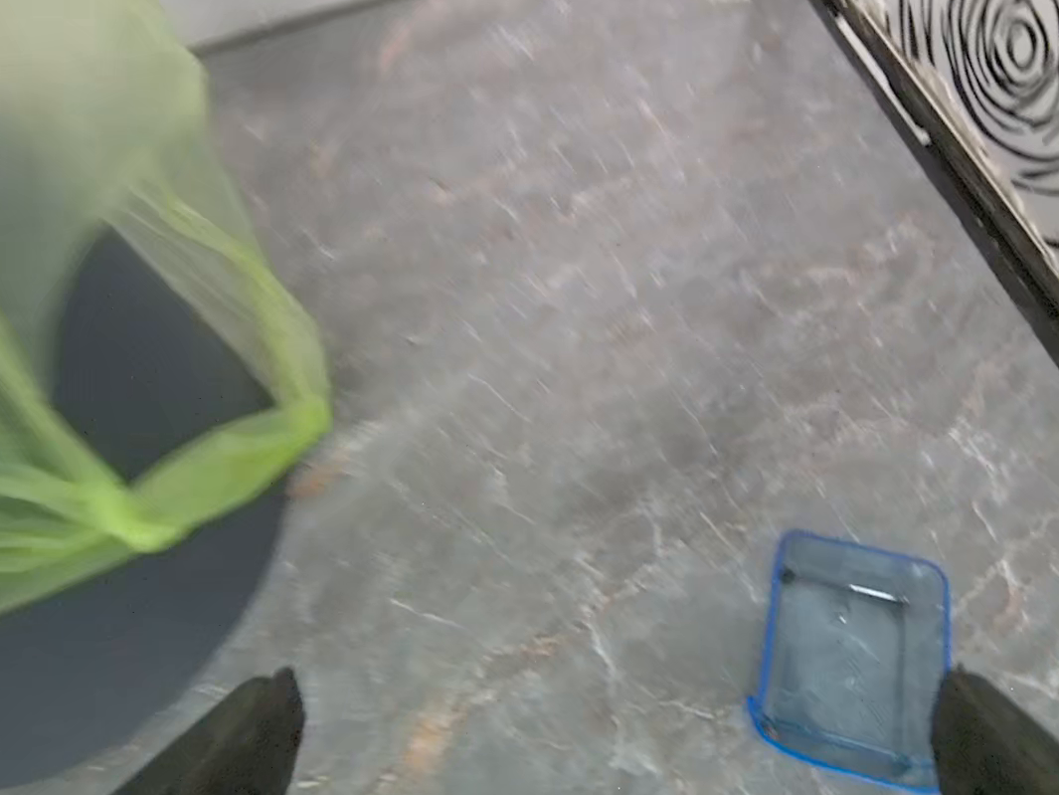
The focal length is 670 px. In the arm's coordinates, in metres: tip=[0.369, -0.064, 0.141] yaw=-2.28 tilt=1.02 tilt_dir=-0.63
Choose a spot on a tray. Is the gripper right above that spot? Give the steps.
Tray: at (854, 663)
Spot straight below the gripper: (673, 740)
Offset right in the picture ≈ 0.059 m
Offset up in the picture ≈ 0.020 m
Picture right, in the arm's axes = (cos(yaw), sin(yaw)) = (cos(-2.28), sin(-2.28)) = (-0.651, -0.759)
Picture up, in the arm's axes = (-sin(yaw), cos(yaw)) = (0.759, -0.651)
Move = offset right * picture right + offset up * picture up = 0.059 * (-0.651, -0.759) + 0.020 * (0.759, -0.651) = (-0.023, -0.058) m
Goal = tip + move = (0.369, -0.064) + (-0.023, -0.058) = (0.346, -0.122) m
Length of the move = sqrt((-0.023)^2 + (-0.058)^2) = 0.062 m
Lined up (within 0.02 m)? 0.062 >= 0.02, so no
